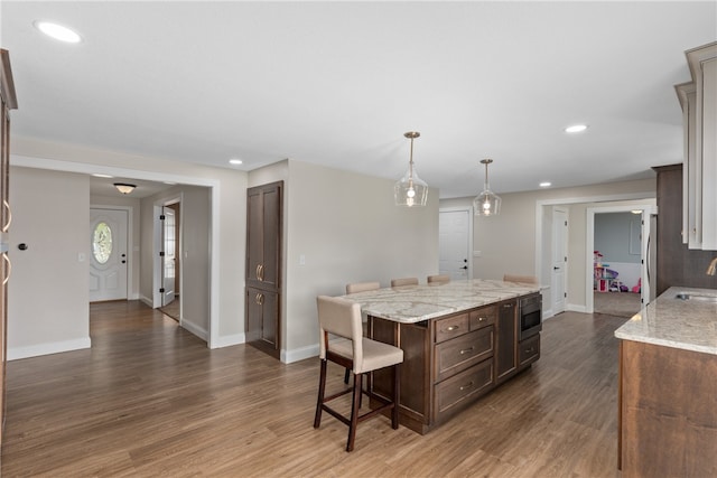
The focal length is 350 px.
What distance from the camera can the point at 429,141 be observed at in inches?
129

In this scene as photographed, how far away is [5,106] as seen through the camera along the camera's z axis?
2.09 meters

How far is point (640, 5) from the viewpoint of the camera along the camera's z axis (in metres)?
1.38

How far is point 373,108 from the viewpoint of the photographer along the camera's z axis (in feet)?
8.13

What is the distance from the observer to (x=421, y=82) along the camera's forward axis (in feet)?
6.81

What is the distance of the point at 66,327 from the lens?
14.2 feet

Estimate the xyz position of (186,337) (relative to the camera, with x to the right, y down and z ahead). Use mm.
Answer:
(-2410, 1382, 4969)

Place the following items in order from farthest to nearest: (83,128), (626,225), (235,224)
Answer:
(626,225) > (235,224) > (83,128)

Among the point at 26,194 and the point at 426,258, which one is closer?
the point at 26,194

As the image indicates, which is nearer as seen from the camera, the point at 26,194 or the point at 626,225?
the point at 26,194

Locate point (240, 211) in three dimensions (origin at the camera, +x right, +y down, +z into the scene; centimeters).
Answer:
(-158, -37, 474)

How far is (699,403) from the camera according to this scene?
5.10 ft

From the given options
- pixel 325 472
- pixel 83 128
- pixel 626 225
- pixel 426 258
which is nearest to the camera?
pixel 325 472

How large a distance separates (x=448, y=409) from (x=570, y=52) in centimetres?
235

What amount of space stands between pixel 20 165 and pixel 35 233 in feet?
4.28

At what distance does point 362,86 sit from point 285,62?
50 cm

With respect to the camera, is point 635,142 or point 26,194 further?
point 26,194

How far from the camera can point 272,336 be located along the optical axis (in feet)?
13.8

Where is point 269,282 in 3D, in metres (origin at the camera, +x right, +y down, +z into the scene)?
(-1.08, 0.53, 4.28)

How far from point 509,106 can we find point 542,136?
0.88 metres

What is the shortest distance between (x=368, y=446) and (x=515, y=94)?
8.11ft

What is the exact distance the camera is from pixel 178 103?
243cm

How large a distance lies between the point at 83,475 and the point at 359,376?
1.68 metres
